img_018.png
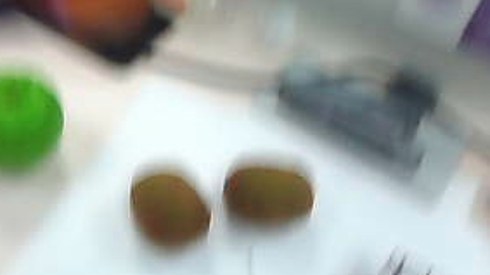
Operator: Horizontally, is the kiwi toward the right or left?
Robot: left
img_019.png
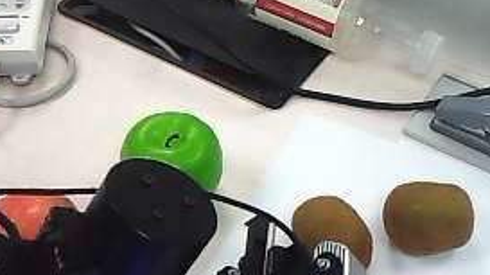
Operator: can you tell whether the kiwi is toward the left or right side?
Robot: right
